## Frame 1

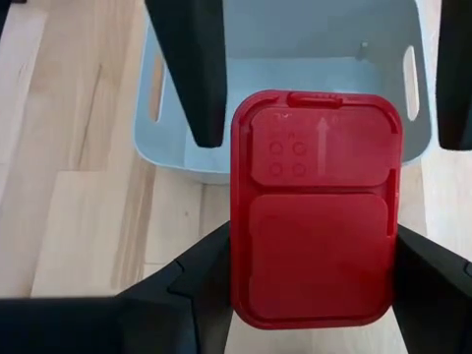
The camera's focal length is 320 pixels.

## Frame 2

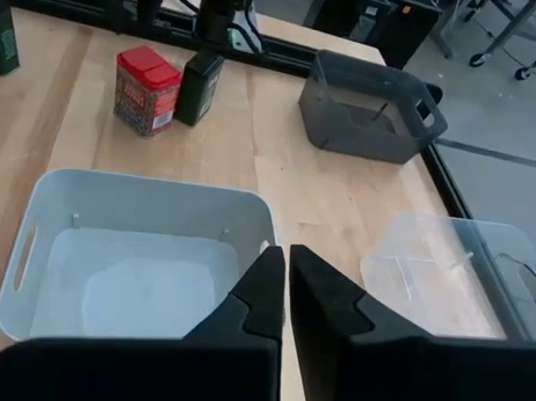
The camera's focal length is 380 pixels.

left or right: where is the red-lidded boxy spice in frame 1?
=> right
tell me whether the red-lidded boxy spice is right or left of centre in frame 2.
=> left
